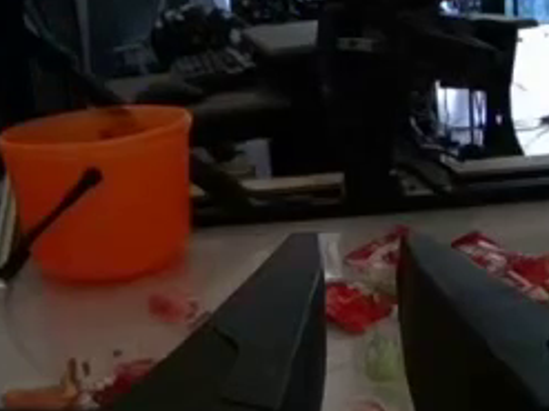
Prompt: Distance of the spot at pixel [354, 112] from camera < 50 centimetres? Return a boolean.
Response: false

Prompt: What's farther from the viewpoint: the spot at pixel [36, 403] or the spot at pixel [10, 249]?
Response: the spot at pixel [10, 249]

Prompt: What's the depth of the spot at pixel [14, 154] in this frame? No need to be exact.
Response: 62 centimetres

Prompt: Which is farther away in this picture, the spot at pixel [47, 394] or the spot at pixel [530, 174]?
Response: the spot at pixel [530, 174]

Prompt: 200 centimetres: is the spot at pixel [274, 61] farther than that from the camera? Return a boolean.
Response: false

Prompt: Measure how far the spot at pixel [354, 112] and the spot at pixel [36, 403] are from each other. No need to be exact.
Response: 41 centimetres

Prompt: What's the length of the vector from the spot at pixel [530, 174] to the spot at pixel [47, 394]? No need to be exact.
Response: 56 centimetres

